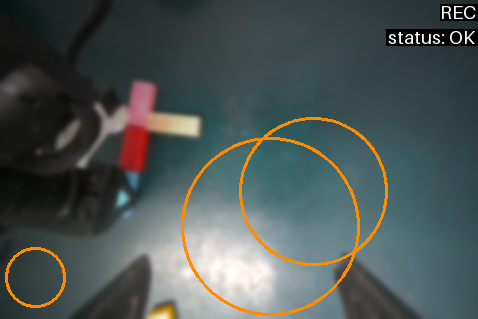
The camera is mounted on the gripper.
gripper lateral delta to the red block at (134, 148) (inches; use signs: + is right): -6.0
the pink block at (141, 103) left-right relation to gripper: left
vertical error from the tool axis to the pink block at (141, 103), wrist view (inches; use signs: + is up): +1.0
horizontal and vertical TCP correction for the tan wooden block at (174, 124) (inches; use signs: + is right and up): (-3.7, +0.1)
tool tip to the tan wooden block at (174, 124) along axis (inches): 8.1
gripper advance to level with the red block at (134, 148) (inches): 7.6
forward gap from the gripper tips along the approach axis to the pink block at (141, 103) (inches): 8.8
